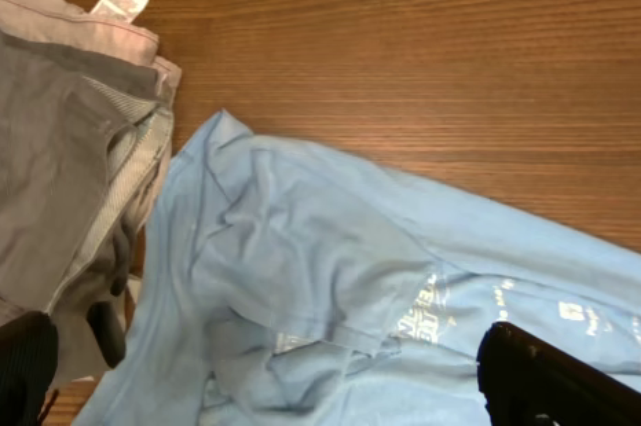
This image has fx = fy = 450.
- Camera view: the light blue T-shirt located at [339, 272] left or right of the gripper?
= right
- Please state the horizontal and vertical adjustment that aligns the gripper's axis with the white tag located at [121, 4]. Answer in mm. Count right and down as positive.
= -137, -37
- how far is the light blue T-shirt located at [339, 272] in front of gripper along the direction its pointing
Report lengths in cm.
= 23.2
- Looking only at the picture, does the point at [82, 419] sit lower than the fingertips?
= yes
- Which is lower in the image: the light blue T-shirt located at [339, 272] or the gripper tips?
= the gripper tips
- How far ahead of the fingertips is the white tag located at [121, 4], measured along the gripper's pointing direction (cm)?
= 36.5
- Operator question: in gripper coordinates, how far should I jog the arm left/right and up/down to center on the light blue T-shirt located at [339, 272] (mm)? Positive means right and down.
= 57, 163
